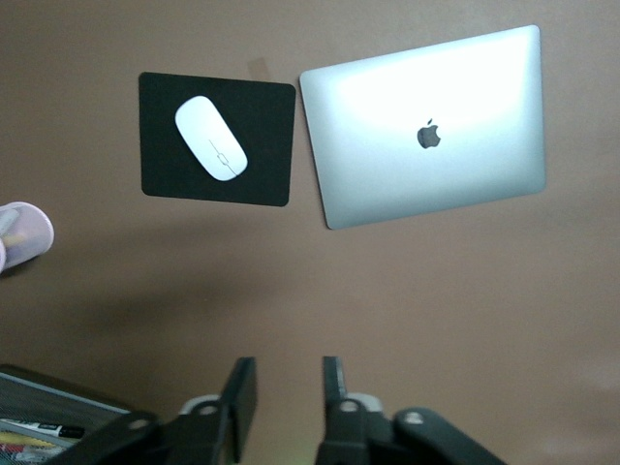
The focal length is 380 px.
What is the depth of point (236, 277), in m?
0.552
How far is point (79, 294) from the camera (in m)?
0.561
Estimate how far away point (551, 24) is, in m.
0.462
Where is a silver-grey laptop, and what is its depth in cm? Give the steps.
Position in the image: (427, 130)
Edges: (312, 151), (542, 107)
Size in pixels = sqrt((542 - 312)^2 + (151 - 107)^2) = 234 px
True size: about 30.3 cm
Depth = focal length * true size / size in pixels = 380 * 30.3 / 234 = 49.2 cm
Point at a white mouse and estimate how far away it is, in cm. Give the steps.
Position in the image: (209, 139)
Edges: (185, 101), (235, 178)
Size in pixels = sqrt((235 - 185)^2 + (178 - 101)^2) = 92 px
True size: about 11.3 cm
Depth = focal length * true size / size in pixels = 380 * 11.3 / 92 = 46.7 cm
